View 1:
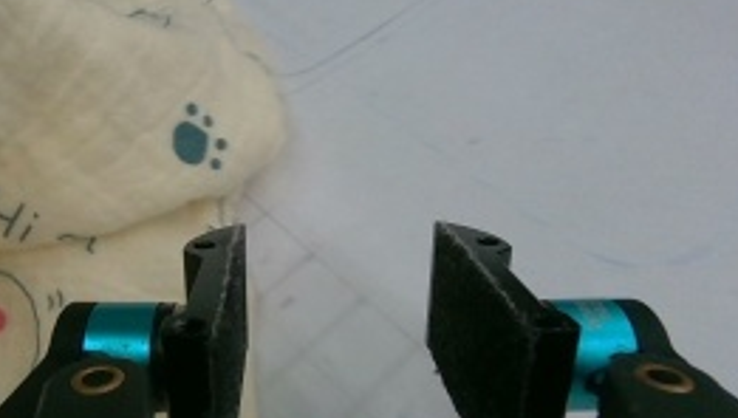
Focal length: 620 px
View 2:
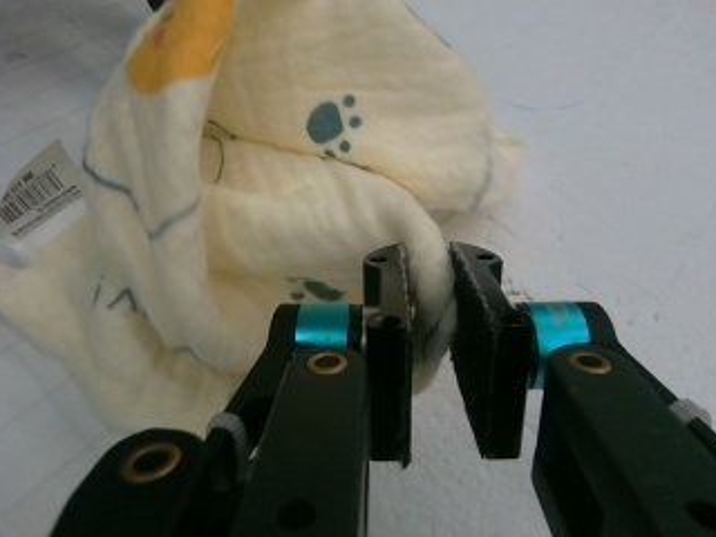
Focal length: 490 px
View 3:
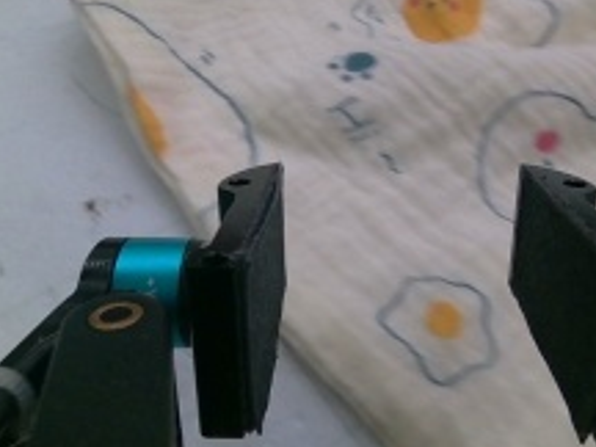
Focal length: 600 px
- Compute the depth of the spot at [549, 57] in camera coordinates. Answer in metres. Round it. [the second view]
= 0.24
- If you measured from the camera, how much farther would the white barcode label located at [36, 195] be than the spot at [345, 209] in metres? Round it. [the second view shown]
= 0.02
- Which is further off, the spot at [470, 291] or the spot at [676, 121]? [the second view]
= spot at [676, 121]
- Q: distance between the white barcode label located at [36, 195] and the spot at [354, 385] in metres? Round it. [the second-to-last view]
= 0.13
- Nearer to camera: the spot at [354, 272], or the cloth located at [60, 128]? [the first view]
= cloth located at [60, 128]
